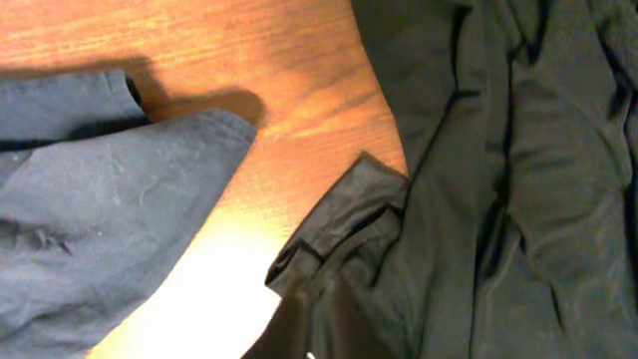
Find the distance between the navy shorts at column 111, row 210 and the camera.
Its depth is about 234 millimetres.
What's the range from the camera to the point at column 244, row 59?
260 millimetres.
Depth estimate for the point at column 341, row 49, please.
It's about 264 millimetres away.
Tell me the distance from the viewpoint to the point at column 321, row 110.
Estimated at 264 millimetres.
What's the range from the camera to the point at column 346, row 240?
The point at column 346, row 240 sits about 263 millimetres away.
In this image, is the point at column 164, row 219 over 510 millimetres away from the camera? (yes/no)
No
Find the distance between the point at column 611, row 83 and the camera.
The camera is 253 millimetres from the point at column 611, row 83.
